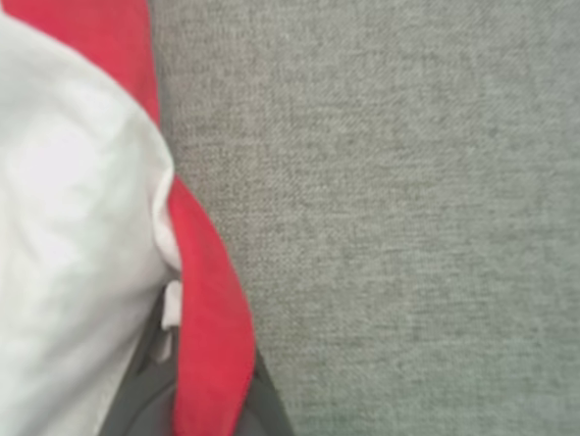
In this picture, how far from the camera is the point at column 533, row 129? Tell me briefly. Looks like 11.6 cm.
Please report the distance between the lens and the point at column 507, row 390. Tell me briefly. 9.9 cm, roughly.
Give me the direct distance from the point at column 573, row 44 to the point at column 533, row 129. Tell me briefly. Looks like 2.4 cm.
